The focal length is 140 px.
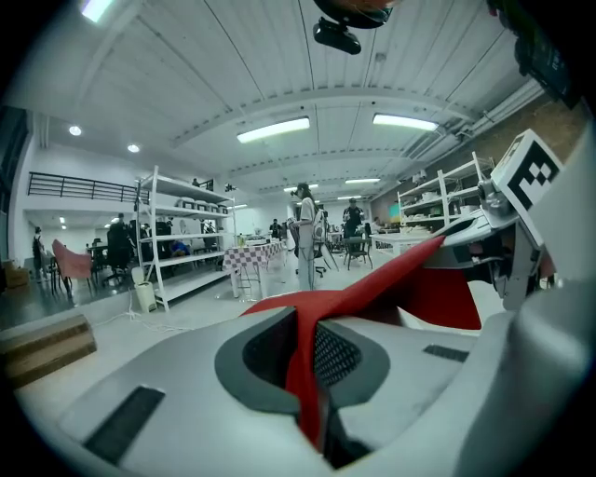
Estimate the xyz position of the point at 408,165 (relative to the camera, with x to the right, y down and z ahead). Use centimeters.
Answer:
(365.2, -233.1, 356.6)

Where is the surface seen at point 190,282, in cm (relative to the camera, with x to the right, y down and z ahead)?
(-184.4, 80.2, 208.1)

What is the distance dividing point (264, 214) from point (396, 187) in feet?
15.845

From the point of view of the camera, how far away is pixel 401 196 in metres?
3.820

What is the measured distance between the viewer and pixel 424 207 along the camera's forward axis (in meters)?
3.255

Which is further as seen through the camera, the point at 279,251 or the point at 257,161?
the point at 257,161

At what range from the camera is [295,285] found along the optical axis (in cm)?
244.6

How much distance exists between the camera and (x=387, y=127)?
84.67 inches

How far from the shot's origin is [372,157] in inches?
127.21

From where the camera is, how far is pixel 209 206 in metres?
2.643

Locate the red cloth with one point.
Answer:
(390, 275)

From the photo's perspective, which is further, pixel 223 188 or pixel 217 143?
pixel 223 188

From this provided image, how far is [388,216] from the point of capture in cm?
451.1

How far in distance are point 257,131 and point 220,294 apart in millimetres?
2715

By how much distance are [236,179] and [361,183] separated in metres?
4.236

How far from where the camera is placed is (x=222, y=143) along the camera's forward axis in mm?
2432

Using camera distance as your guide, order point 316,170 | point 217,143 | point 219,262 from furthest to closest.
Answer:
point 316,170 > point 219,262 > point 217,143

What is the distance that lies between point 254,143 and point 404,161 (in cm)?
429.0
